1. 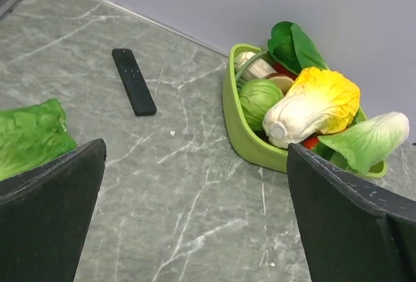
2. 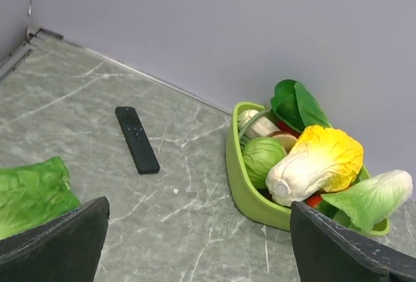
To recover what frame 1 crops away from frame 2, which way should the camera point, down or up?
Up.
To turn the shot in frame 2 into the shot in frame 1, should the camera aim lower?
Yes.
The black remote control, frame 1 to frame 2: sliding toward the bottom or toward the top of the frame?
Toward the bottom.
